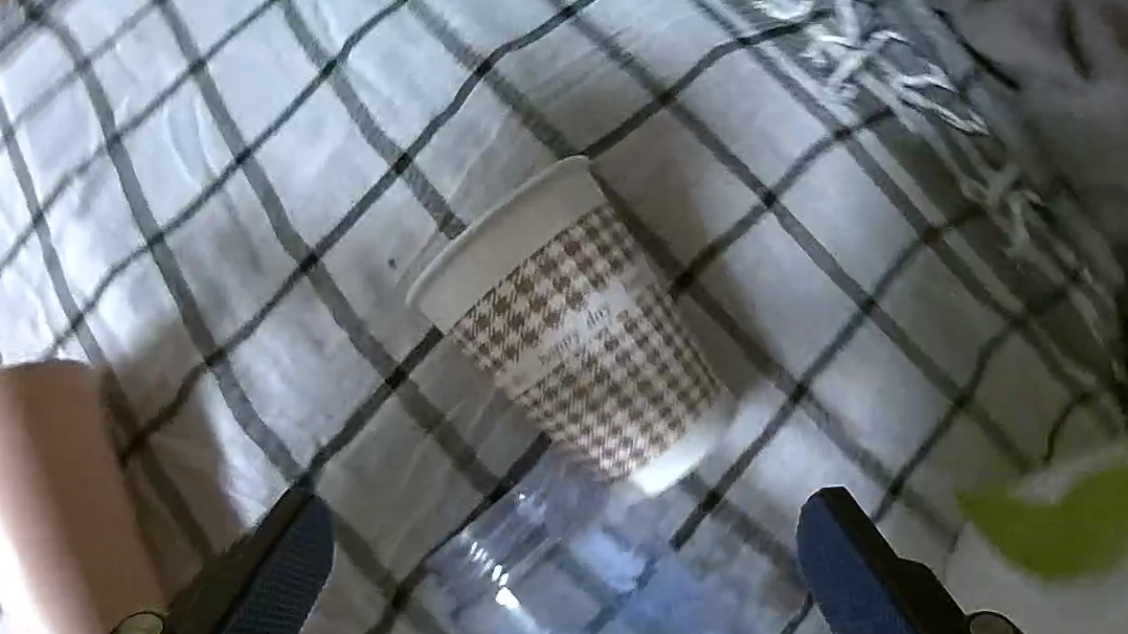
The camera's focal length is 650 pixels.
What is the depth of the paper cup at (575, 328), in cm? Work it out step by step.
Real span: about 9.3 cm
Endpoints: (486, 215), (688, 471)
Span in pixels = sqrt((688 - 486)^2 + (471 - 215)^2) = 326 px
Depth = focal length * real span / span in pixels = 650 * 9.3 / 326 = 18.5 cm
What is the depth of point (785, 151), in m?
0.259
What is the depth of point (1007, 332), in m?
0.249
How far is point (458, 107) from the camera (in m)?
0.249
